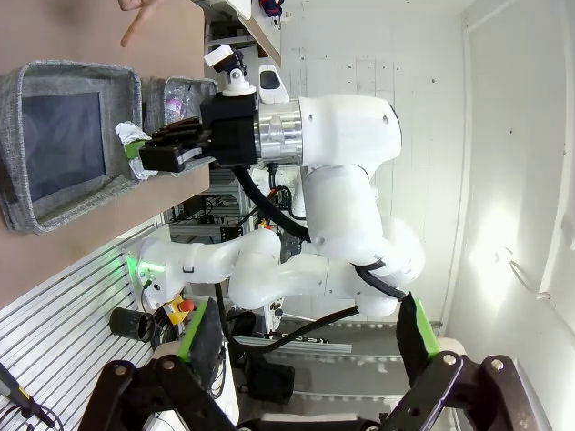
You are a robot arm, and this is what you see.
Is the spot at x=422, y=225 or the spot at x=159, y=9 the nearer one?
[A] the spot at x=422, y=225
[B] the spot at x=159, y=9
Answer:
[B]
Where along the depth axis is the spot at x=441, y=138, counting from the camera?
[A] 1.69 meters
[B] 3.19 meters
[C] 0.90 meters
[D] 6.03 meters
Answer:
[B]
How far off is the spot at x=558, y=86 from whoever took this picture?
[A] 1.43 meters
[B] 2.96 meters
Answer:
[A]
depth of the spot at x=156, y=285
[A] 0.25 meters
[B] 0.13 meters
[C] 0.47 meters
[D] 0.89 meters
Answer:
[D]
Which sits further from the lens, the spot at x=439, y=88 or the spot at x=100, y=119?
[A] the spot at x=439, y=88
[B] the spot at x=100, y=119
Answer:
[A]
